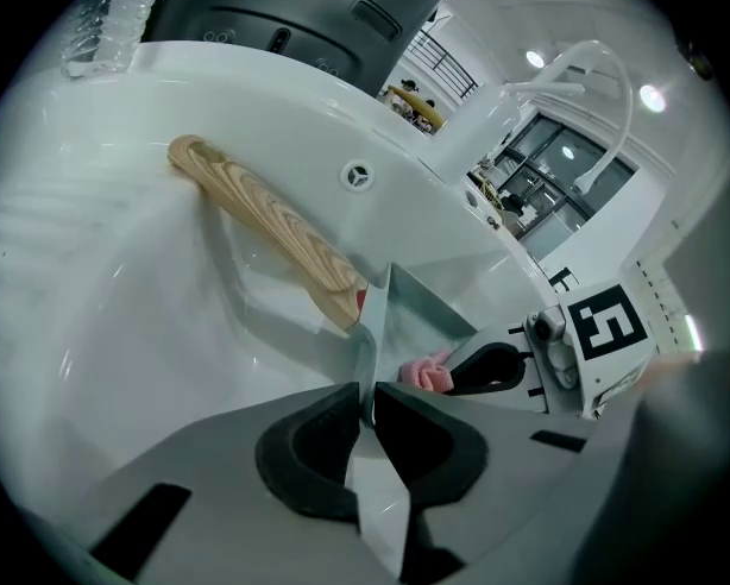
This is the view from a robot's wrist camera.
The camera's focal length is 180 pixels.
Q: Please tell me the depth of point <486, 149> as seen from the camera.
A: approx. 13.3 cm
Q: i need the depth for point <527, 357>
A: approx. 12.7 cm
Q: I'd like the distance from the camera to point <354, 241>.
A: approx. 17.9 cm
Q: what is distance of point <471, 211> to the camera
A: approx. 19.0 cm
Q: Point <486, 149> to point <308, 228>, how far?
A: approx. 19.6 cm
